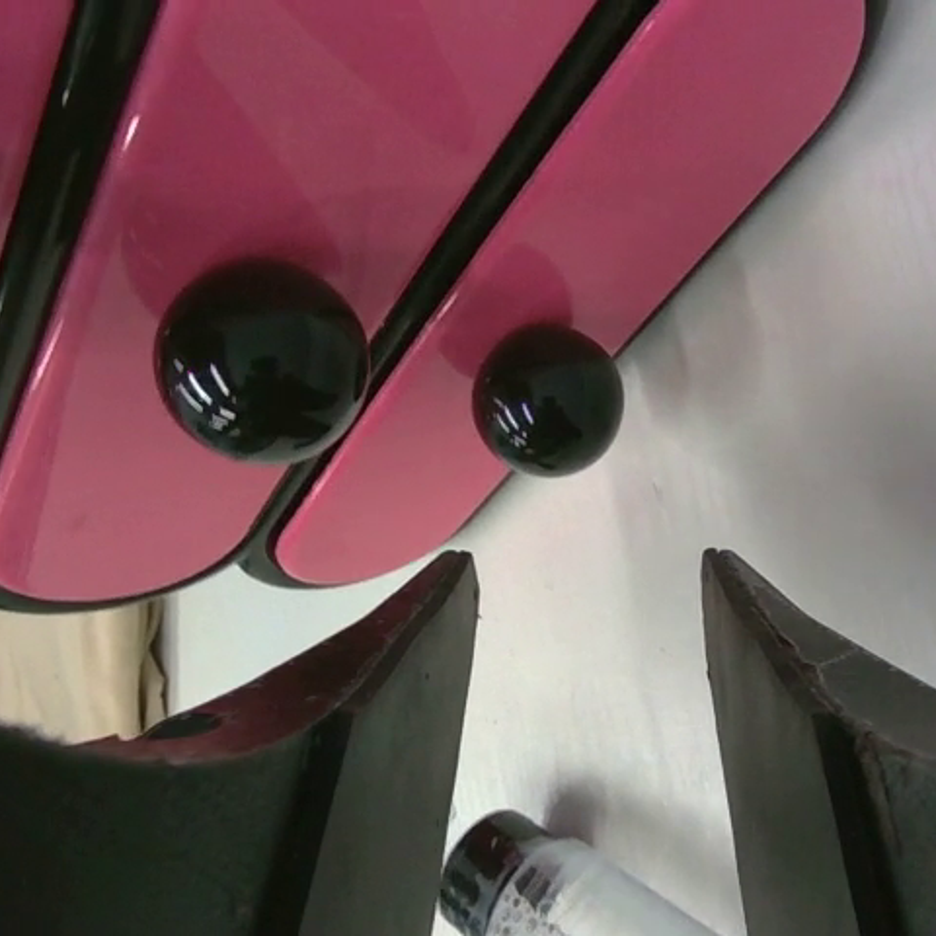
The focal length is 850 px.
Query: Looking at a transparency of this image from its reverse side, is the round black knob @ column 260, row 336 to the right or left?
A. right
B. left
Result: A.
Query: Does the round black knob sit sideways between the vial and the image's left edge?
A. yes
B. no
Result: A.
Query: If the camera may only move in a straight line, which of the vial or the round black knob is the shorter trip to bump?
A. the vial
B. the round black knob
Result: B.
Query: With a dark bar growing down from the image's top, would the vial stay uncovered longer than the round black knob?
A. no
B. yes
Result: B.
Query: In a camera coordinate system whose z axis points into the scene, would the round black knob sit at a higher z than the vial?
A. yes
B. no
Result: B.
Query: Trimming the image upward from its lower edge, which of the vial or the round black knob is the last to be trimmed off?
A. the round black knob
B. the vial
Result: A.
